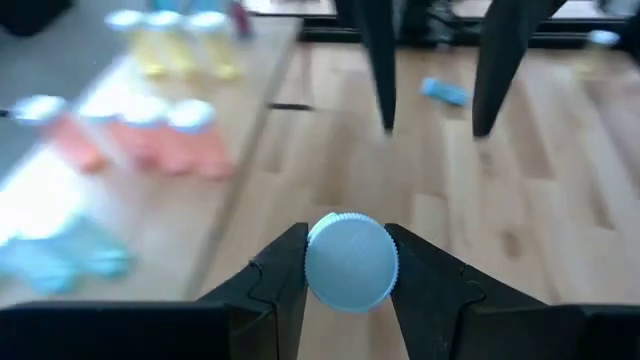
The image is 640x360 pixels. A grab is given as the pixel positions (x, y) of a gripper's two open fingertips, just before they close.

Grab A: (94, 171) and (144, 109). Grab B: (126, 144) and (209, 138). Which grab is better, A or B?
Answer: A

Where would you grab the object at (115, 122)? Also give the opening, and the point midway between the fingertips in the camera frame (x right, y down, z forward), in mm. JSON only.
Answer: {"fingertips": [[196, 176], [218, 117]], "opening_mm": 59, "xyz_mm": [-83, -27, 237]}

